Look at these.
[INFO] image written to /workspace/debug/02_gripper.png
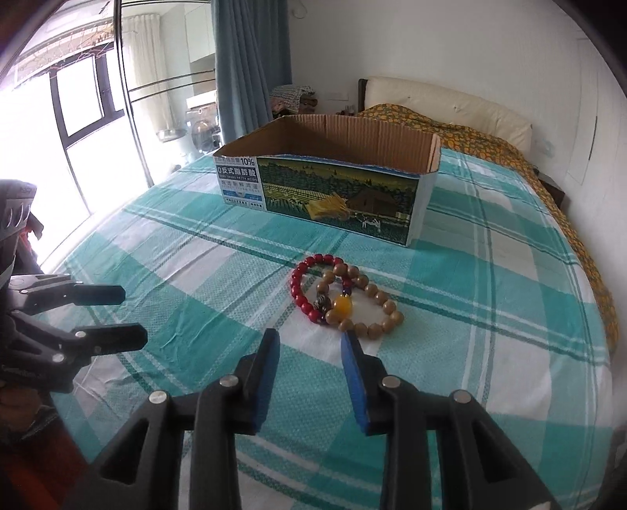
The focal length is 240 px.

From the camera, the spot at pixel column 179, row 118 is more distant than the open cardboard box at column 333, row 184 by 201 cm.
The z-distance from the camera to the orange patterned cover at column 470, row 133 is 145 cm.
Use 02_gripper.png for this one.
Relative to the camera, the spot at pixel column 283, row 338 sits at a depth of 18 cm.
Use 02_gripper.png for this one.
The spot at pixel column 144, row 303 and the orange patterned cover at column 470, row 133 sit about 233 cm from each other.
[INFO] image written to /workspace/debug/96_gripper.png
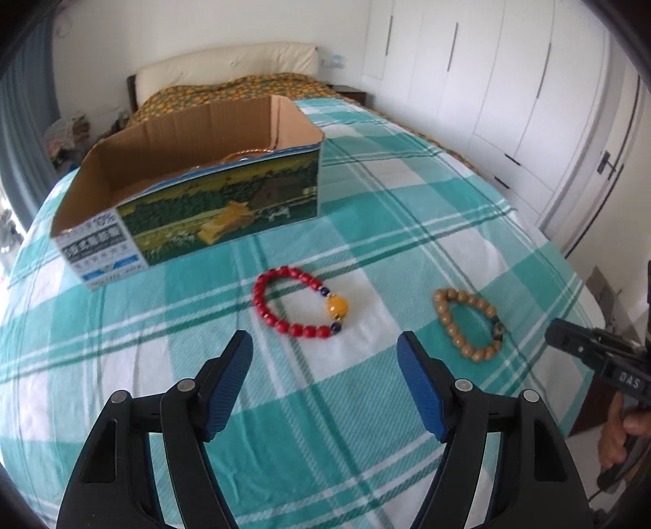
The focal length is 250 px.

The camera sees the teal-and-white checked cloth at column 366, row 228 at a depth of 26 cm.
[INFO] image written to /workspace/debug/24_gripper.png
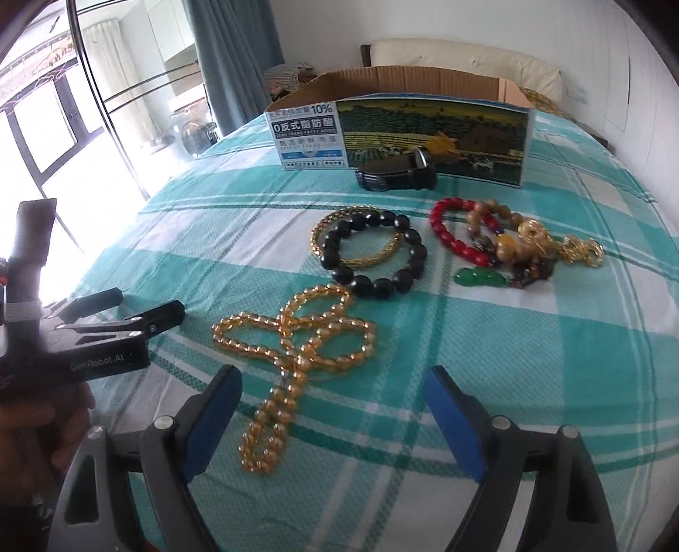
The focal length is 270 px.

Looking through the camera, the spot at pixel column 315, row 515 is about 8 cm away.
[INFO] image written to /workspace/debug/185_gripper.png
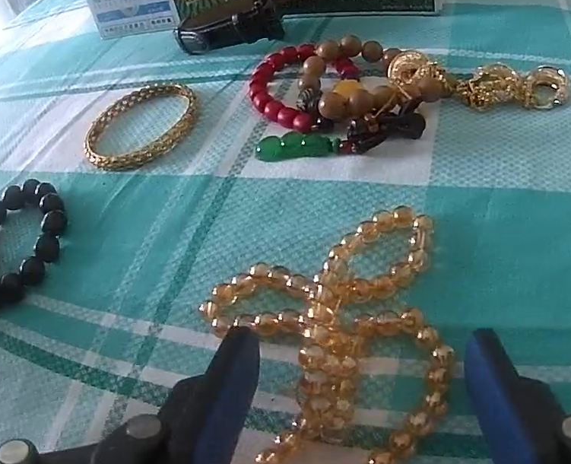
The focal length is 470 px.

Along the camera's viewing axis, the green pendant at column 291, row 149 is 19 cm out.
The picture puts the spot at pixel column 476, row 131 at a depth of 18 cm.
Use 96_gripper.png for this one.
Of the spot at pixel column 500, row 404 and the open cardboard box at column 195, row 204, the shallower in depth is the spot at pixel column 500, row 404.
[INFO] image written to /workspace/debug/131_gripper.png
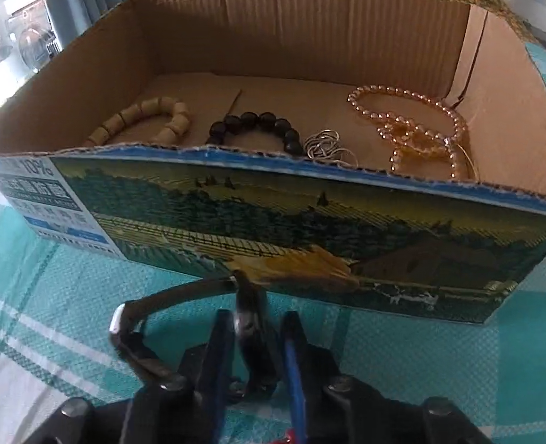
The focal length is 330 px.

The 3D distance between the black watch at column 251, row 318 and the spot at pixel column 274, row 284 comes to 3 cm.
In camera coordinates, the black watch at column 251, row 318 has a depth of 11 cm.
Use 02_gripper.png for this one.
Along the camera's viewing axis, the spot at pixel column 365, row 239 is 26 cm out.
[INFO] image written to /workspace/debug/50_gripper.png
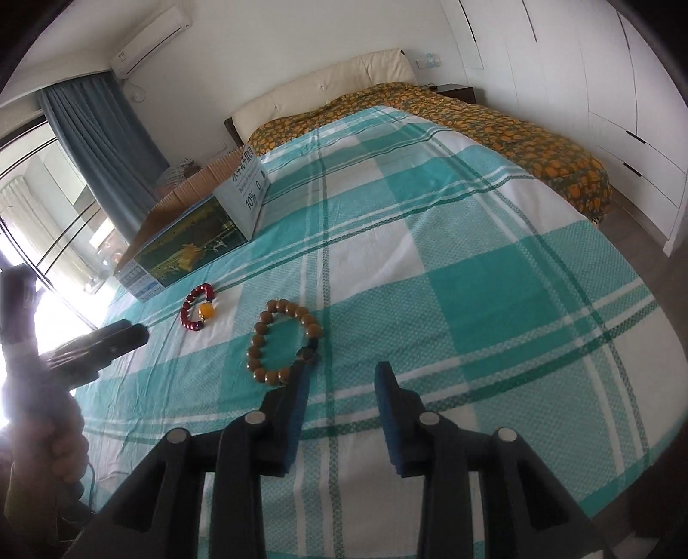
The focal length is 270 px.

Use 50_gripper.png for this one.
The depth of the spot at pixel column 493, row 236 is 18 cm.
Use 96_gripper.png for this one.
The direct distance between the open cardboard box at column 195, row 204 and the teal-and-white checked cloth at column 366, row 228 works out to 17 cm.
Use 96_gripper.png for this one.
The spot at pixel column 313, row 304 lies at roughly 20 cm from the camera.
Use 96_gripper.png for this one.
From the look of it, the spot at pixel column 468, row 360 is 17 cm from the camera.
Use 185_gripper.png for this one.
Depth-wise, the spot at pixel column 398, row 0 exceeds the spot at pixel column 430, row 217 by 10 cm.
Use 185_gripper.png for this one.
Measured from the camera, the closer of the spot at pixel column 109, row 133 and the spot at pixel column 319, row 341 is the spot at pixel column 319, row 341.
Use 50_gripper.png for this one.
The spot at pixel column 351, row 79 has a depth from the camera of 168 cm.
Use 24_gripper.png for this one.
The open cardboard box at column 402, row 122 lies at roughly 22 cm from the camera.
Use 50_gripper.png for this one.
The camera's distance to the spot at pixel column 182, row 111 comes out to 175 cm.
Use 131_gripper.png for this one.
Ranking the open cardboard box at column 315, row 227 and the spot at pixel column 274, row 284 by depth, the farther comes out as the spot at pixel column 274, row 284.
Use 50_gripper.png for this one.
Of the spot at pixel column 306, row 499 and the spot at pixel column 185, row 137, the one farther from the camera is the spot at pixel column 185, row 137.
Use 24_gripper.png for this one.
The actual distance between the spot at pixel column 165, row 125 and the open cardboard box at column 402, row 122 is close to 313 cm.
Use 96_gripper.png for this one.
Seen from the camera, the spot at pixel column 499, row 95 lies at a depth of 112 cm.
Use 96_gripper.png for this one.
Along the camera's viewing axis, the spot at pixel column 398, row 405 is 15 cm out.
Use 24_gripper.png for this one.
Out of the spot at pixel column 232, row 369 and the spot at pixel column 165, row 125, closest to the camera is the spot at pixel column 232, row 369.
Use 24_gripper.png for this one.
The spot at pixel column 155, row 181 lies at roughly 232 cm from the camera.
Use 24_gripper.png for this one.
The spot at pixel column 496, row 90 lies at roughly 28 cm from the camera.
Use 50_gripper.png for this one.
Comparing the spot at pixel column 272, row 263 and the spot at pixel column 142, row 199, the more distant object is the spot at pixel column 142, row 199.
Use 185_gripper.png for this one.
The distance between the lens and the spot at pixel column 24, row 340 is 16 cm.
